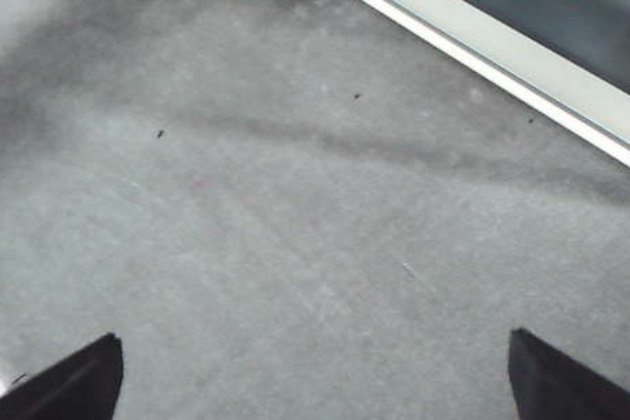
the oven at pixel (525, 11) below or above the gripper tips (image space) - above
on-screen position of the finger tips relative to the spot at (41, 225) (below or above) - below
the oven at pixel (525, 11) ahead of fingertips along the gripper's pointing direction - 264 millimetres
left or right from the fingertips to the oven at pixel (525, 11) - right
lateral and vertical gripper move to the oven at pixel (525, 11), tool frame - right: 119 millimetres; up: 45 millimetres
